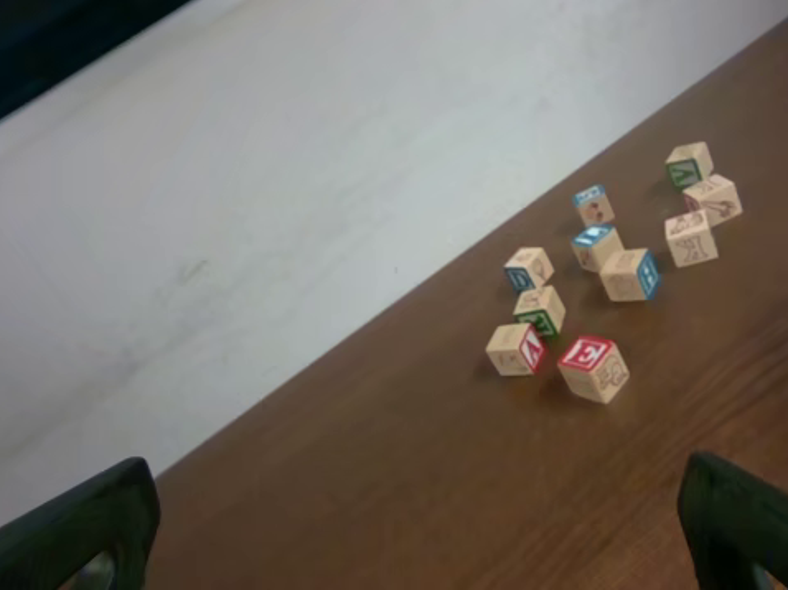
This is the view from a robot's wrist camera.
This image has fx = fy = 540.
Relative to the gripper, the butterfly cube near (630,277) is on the right.
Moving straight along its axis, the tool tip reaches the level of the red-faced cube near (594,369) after 8.6 in.
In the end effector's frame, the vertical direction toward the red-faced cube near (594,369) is down.
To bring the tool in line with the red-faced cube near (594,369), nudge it right.
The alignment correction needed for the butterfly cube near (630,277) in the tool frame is 6.3 in right and 3.8 in down.
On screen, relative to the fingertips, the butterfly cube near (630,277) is higher.
